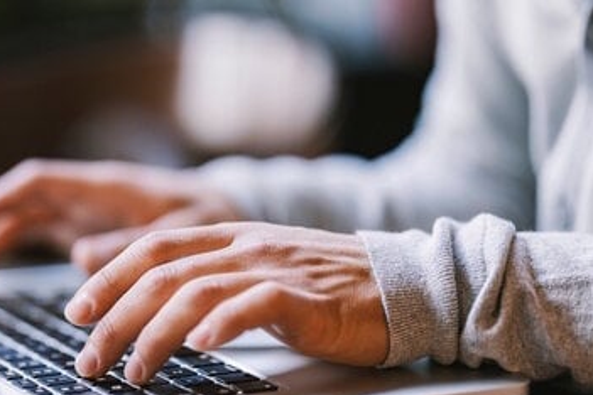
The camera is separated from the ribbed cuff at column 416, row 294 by one hundred eight centimetres.
